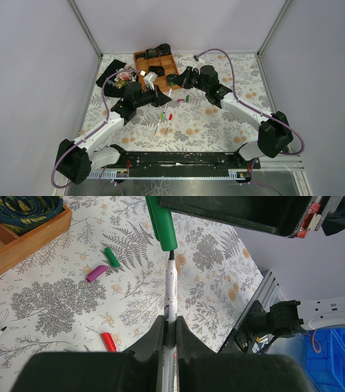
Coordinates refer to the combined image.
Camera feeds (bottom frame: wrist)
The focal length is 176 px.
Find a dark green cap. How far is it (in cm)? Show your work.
Position in the image: (111, 256)
Opposite edges: (105, 248), (117, 266)
Span in the image = sqrt((117 - 105)^2 + (266 - 248)^2) = 22 px
True span: about 4.2 cm
Depth = focal length * true span / span in the image = 176 * 4.2 / 22 = 33.6 cm
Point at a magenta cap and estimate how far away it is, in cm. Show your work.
Position in the image: (96, 273)
Opposite edges: (87, 280), (105, 265)
Span in the image = sqrt((105 - 87)^2 + (280 - 265)^2) = 23 px
True span: about 4.3 cm
Depth = focal length * true span / span in the image = 176 * 4.3 / 23 = 32.9 cm
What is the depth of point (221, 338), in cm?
46.4
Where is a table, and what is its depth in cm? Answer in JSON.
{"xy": [61, 302], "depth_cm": 27.8}
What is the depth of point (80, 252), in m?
0.316
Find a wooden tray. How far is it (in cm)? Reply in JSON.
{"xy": [36, 234], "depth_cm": 24.4}
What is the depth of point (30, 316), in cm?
25.1
